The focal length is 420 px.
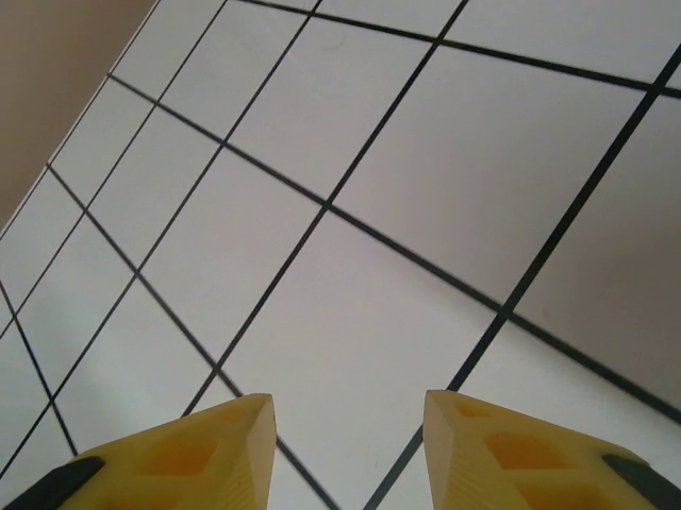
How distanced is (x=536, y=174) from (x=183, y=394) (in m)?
0.198

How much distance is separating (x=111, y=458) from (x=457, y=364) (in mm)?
123

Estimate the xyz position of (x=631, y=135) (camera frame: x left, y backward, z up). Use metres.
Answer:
(-0.108, -0.154, 0.046)

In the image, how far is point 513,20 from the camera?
193mm

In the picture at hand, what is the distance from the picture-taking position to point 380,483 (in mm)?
158

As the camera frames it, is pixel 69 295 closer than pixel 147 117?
Yes

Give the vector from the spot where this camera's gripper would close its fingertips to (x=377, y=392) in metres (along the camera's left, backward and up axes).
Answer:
(-0.013, -0.076, -0.019)

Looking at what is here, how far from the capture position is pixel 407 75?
0.700 ft

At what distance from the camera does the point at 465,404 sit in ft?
0.267

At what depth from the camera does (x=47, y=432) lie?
10.32 inches

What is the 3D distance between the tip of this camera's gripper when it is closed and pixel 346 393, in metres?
0.085

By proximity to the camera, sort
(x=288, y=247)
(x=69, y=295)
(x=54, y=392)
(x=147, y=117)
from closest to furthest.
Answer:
1. (x=288, y=247)
2. (x=54, y=392)
3. (x=69, y=295)
4. (x=147, y=117)

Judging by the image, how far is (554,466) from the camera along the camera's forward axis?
6.3 centimetres

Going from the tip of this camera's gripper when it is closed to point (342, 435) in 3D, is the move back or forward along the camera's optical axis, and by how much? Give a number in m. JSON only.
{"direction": "forward", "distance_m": 0.078}

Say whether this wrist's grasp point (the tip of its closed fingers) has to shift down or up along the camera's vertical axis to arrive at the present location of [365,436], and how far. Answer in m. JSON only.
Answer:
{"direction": "down", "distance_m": 0.036}

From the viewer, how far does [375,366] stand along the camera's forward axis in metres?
0.173

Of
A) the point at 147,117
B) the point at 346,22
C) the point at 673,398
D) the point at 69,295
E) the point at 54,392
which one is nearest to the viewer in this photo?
the point at 673,398

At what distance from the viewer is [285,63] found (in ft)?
0.865

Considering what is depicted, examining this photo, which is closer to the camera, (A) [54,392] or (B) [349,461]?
(B) [349,461]

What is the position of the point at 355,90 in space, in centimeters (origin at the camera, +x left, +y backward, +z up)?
(-0.9, -22.7, 9.2)

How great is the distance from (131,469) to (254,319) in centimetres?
15.0

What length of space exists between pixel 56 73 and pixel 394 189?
414 millimetres

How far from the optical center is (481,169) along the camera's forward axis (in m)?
0.178

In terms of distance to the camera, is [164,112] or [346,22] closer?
[346,22]

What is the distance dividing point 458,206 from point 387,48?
0.349ft

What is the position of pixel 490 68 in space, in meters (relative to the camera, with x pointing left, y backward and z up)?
(-0.069, -0.191, 0.088)
